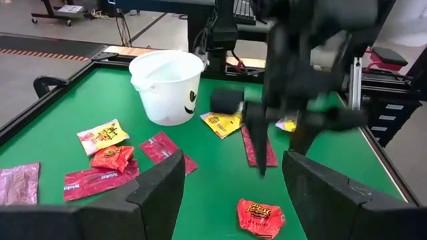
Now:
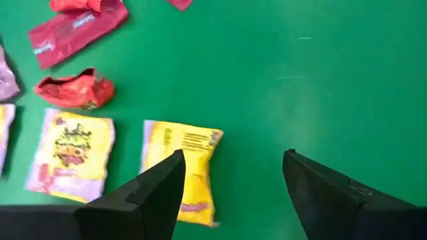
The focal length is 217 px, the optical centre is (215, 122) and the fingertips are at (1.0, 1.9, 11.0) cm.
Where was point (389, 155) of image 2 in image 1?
out of view
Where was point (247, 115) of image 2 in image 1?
out of view
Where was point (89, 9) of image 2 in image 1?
[116, 170]
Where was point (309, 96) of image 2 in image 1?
out of view
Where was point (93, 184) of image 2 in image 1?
out of view
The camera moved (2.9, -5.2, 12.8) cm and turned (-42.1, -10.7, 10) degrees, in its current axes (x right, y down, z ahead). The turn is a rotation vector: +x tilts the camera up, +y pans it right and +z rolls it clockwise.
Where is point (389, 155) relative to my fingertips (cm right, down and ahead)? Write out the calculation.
In image 1: out of view, so can't triangulate
Depth by eye ≈ 16.4 cm
Right of the camera ≈ 13.4 cm
Down from the camera ≈ 2.6 cm
Offset = (right, down, depth) − fingertips = (13.4, 2.6, 16.4) − (1.0, 1.9, 11.0) = (12.4, 0.7, 5.4) cm
Would the fingertips close on that exact spot? no
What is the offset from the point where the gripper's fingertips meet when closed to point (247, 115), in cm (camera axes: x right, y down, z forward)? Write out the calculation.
In image 1: out of view, so can't triangulate
Depth by eye ≈ 18.8 cm
Right of the camera = (x − centre x) × depth ÷ focal length = (247 − 215) × 18.8 ÷ 217 = 2.8 cm
Down from the camera = (y − centre y) × depth ÷ focal length = (115 − 122) × 18.8 ÷ 217 = -0.6 cm
Offset = (right, down, depth) − fingertips = (2.8, -0.6, 18.8) − (1.0, 1.9, 11.0) = (1.8, -2.5, 7.8) cm
Would the fingertips close on that exact spot? no
